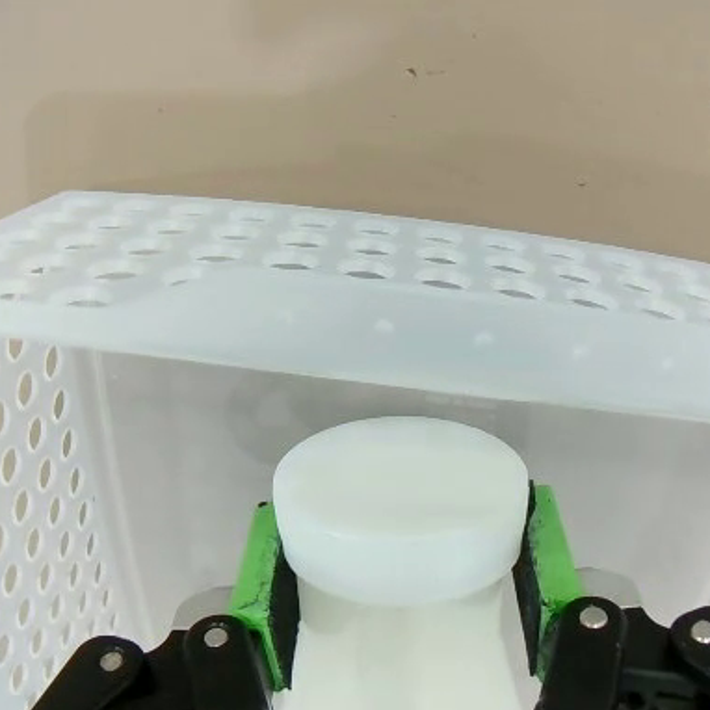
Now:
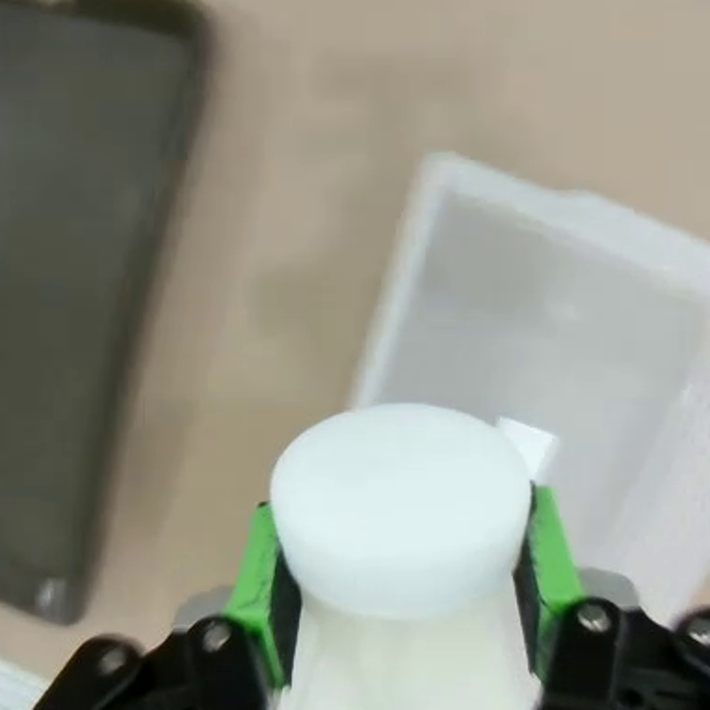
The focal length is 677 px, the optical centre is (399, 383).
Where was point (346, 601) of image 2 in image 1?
moved
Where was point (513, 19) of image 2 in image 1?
out of view
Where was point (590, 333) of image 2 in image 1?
[516, 422]
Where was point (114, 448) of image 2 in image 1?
out of view
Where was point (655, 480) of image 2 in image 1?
hidden
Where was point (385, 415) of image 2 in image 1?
moved
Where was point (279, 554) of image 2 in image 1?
on the gripper
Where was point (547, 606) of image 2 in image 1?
on the gripper
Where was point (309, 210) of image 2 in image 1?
out of view
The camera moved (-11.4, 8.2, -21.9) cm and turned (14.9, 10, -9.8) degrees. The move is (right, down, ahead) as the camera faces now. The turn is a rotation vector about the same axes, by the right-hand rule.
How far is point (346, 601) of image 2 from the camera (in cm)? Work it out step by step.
Same point in image 1: it moved, so can't triangulate
Depth by eye ≈ 11.9 cm
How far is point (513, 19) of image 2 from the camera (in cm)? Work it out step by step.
Same point in image 1: out of view, so can't triangulate
Depth by eye ≈ 32.3 cm
